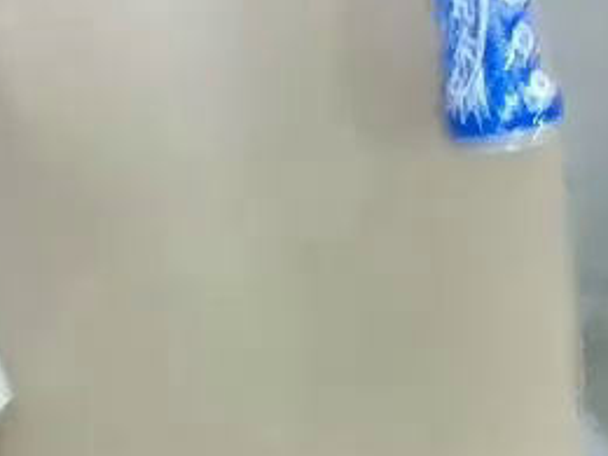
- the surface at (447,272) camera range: 39.8cm
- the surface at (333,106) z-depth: 37.3cm
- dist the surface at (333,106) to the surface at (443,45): 5.6cm
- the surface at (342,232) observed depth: 38.6cm
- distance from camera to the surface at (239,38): 36.0cm
